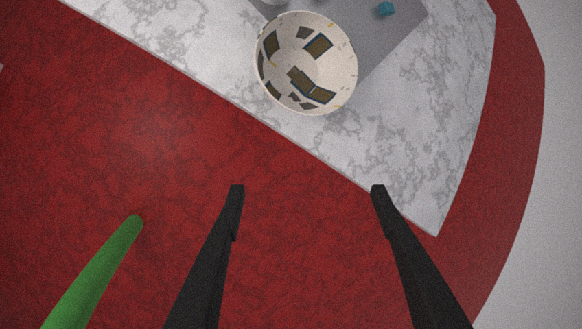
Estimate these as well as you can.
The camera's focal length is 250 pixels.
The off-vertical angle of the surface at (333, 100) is 21°.
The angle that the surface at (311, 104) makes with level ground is 58°.
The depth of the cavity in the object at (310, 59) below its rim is 6.4 cm.
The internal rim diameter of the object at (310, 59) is 14.8 cm.
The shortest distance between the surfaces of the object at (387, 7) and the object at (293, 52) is 17.6 cm.
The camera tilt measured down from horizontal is 70°.
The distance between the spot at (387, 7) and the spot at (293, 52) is 23.4 cm.
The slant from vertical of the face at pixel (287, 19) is 17°.
